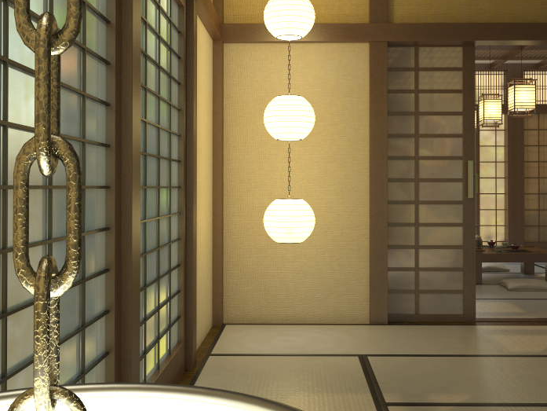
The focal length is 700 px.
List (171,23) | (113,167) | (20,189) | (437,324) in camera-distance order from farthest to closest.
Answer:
(437,324) → (171,23) → (113,167) → (20,189)

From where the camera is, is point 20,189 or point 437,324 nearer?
point 20,189

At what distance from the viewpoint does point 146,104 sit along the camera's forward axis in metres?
3.14

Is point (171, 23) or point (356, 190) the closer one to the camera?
point (171, 23)

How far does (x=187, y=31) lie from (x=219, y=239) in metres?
1.87

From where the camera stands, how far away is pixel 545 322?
5.56m

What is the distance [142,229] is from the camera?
3126mm

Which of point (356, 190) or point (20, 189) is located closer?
point (20, 189)

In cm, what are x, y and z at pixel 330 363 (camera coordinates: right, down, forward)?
(34, 96, 427)

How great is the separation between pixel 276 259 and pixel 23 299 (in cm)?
382

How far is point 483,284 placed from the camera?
7.70 m

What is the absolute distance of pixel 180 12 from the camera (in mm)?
4020

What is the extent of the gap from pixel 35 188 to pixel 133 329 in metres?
0.99

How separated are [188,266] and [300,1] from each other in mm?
1950

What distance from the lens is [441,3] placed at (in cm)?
545

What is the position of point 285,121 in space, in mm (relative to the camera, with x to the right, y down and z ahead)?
(80, -567, 4676)

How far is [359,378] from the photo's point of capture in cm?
393

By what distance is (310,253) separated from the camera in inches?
218

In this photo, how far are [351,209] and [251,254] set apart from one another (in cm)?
87

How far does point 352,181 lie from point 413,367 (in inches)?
70.3

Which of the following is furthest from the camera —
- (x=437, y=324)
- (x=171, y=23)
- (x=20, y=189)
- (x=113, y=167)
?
(x=437, y=324)

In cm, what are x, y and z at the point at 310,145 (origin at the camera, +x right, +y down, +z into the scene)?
(29, -48, 552)

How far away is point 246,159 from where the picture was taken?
5.54 m
